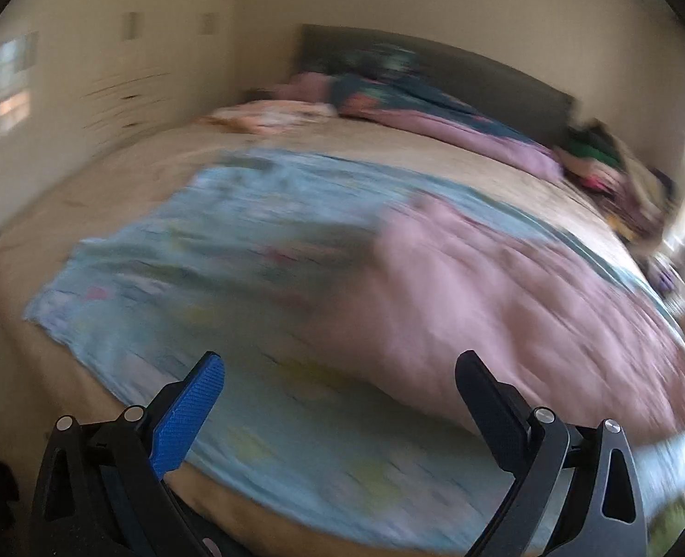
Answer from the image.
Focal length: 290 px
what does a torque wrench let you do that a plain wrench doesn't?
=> it lets you tighten a bolt to a set torque.
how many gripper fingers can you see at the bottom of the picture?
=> there are two gripper fingers.
At what distance from the camera does the surface at [569, 182] appear? Report lengths in cm. Return JSON.
=> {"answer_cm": 117.9}
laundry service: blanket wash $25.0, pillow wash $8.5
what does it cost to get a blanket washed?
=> a blanket wash costs $25.0.
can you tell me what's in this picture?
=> a robot gripper is in front of a bed with a light blue patterned sheet, a puffy pink item on top of it, and more bedding up by a dark headboard.
Now find how far the bunched dark floral duvet at pixel [408, 98] is from the light blue cartoon-print sheet at pixel [228, 242]. Report lengths in cm. Return JSON.
=> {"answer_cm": 118.7}
Under 44 centimeters from the camera, the light blue cartoon-print sheet at pixel [228, 242]? Return JSON.
=> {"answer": true}
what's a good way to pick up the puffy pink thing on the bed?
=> pinch a fold and lift slowly
Is the pink quilted coat at pixel [514, 306] at a shallower depth than the bunched dark floral duvet at pixel [408, 98]? Return JSON.
=> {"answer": true}
